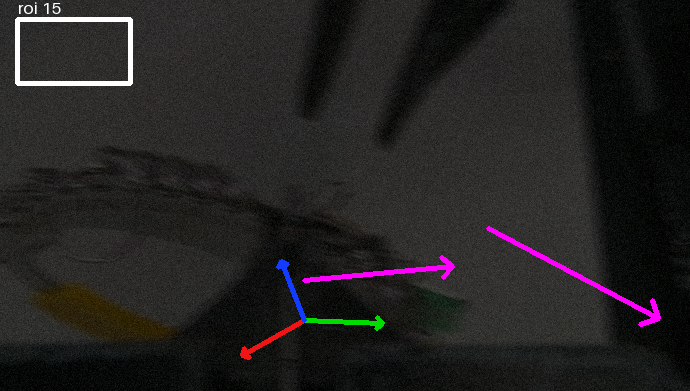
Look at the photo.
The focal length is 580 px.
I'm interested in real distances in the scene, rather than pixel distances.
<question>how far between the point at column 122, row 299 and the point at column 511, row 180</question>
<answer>Around 29.4 cm</answer>
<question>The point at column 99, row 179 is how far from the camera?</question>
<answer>Around 13.0 cm</answer>
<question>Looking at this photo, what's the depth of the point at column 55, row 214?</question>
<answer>Around 13.3 cm</answer>
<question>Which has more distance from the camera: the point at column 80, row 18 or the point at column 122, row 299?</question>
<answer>The point at column 80, row 18</answer>
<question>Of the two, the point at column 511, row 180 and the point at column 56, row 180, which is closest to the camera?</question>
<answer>The point at column 56, row 180</answer>
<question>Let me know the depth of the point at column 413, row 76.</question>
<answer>Around 17.6 cm</answer>
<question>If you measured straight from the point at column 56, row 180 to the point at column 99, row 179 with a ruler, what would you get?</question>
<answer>Around 1.0 cm</answer>
